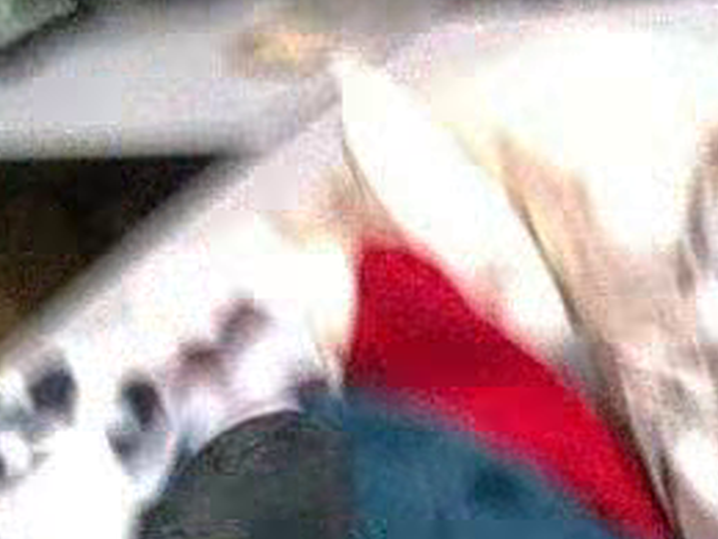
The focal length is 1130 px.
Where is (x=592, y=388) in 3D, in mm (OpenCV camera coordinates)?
(83, 43, 395)

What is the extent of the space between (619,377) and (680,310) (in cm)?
3.3

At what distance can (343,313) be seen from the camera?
44.1cm

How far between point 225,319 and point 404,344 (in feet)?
0.220

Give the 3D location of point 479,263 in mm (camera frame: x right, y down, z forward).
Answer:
(50, -2, 470)

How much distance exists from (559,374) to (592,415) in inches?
0.99

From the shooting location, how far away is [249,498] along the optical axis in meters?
0.079

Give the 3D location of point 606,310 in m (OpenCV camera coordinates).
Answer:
(0.087, 0.015, 0.391)

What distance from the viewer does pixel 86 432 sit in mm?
388

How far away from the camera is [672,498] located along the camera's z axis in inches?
13.17

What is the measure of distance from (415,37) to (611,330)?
56.4 cm

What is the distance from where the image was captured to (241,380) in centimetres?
38.8

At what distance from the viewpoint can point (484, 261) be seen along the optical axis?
471 mm

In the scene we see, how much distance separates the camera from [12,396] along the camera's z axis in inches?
21.43

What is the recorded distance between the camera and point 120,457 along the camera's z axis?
1.227ft

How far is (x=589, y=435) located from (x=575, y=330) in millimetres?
49

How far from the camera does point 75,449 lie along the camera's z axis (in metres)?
0.381
